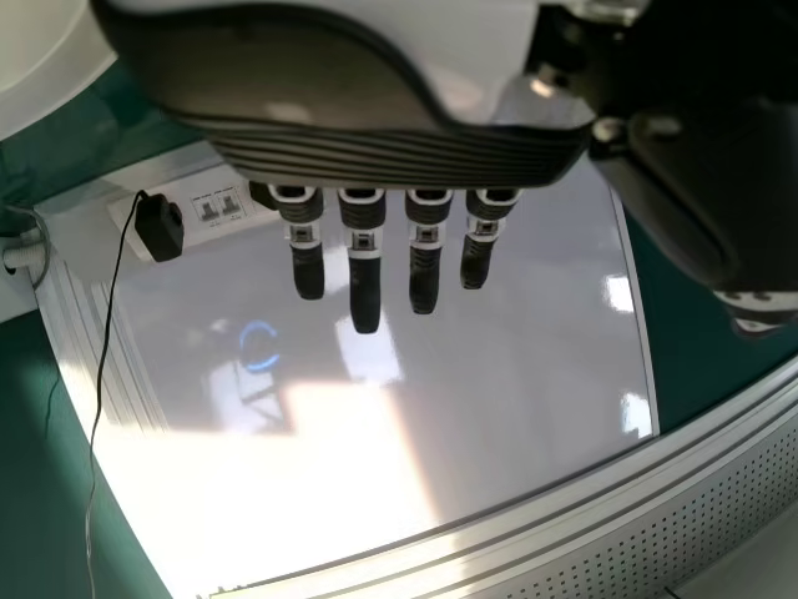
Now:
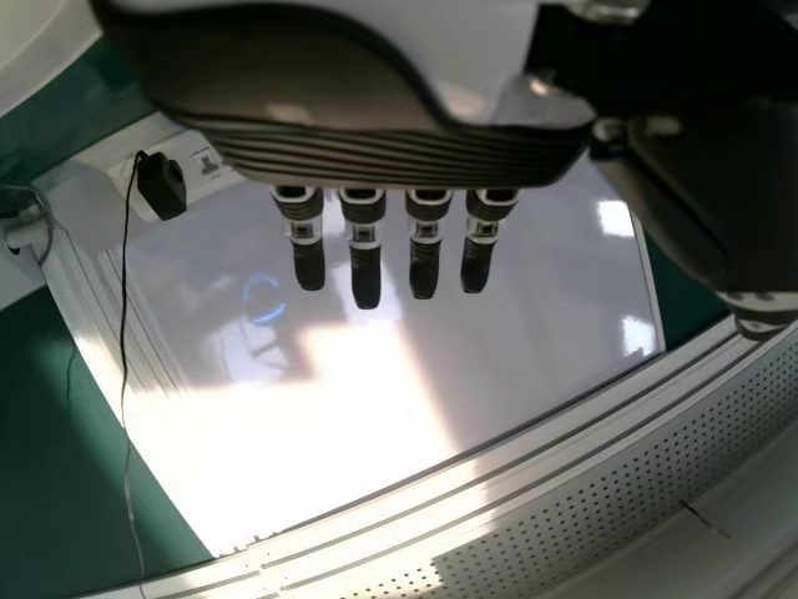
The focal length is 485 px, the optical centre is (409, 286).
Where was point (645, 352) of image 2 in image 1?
[640, 434]
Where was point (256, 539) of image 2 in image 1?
[220, 590]
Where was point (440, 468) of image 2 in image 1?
[419, 539]
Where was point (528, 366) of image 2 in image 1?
[517, 442]
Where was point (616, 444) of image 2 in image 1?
[603, 527]
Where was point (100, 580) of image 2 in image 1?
out of view
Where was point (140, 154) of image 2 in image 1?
[141, 193]
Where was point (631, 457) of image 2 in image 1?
[618, 540]
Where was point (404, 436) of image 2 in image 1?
[384, 503]
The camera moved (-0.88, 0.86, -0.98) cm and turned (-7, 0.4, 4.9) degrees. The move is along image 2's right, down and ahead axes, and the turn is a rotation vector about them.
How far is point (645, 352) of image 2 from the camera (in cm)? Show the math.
Match in image 1: (640, 434)
Lens distortion: too large to triangulate
Depth by eye ≈ 68.9 cm
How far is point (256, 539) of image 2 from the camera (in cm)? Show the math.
Match in image 1: (220, 590)
Lens distortion: too large to triangulate
Depth by eye ≈ 62.0 cm
